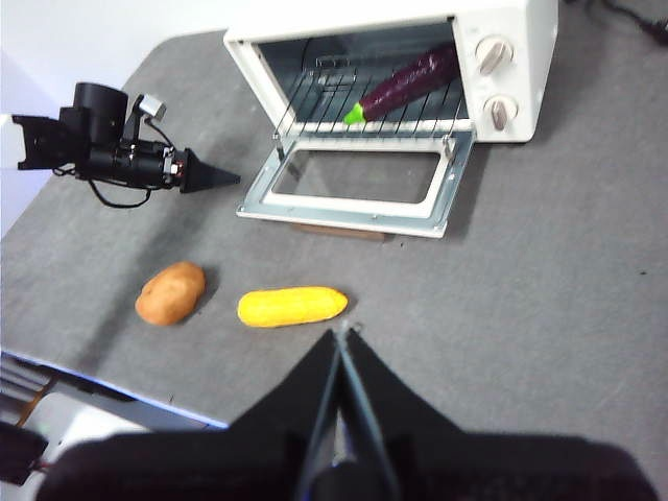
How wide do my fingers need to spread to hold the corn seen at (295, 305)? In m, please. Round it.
0.04
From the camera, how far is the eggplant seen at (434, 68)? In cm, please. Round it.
55
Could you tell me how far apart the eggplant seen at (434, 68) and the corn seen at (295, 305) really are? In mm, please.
316
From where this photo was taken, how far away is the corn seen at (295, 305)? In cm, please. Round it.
53
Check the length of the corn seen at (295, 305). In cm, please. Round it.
13
